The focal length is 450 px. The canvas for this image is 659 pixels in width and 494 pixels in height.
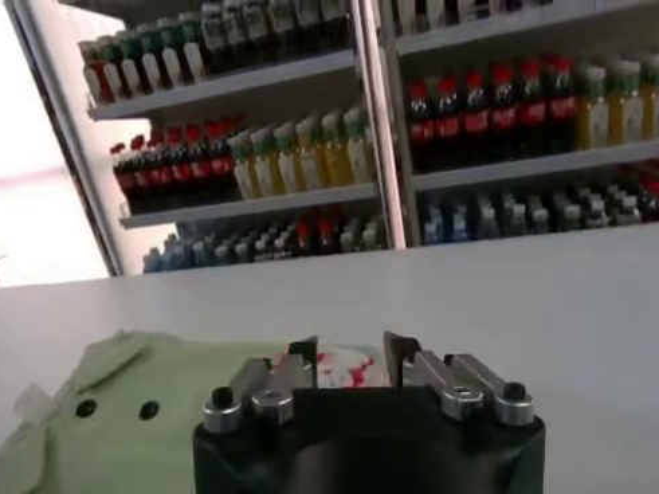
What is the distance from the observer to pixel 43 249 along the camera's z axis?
2510 mm

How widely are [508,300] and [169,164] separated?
1239mm

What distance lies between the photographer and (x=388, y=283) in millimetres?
489

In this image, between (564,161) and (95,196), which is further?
(95,196)

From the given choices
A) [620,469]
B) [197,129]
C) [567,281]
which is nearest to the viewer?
[620,469]

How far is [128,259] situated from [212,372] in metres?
2.28

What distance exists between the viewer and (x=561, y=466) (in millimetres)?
242

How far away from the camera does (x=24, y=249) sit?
2545 mm

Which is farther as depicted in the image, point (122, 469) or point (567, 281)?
point (567, 281)

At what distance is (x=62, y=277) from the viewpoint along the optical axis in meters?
2.56

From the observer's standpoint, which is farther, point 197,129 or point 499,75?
point 197,129

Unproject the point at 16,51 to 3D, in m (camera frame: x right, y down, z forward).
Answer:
(-1.438, -0.897, 2.090)

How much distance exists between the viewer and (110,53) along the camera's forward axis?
136.5 cm

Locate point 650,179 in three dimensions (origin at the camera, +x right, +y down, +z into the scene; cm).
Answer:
(87.1, -18.4, 117.4)

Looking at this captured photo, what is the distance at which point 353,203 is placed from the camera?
148.5 centimetres

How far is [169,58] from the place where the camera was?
1.31 metres

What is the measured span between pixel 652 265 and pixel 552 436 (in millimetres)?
250

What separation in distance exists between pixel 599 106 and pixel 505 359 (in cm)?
100.4

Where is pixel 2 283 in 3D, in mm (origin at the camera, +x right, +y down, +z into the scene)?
(-1948, 220, 2691)

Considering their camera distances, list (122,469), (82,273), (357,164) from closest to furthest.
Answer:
(122,469)
(357,164)
(82,273)

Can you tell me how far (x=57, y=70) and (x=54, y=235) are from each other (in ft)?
2.85

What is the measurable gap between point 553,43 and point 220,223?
4.130ft

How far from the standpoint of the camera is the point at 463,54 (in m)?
1.38
